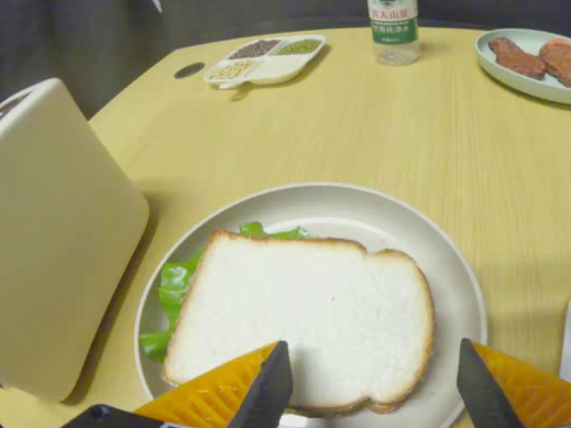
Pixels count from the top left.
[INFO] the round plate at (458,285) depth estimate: 18.3 centimeters
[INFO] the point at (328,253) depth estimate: 19.9 centimeters
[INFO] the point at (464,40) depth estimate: 48.4 centimeters
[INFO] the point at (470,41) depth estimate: 47.6 centimeters
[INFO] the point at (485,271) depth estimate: 20.8 centimeters
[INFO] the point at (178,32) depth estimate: 81.6 centimeters
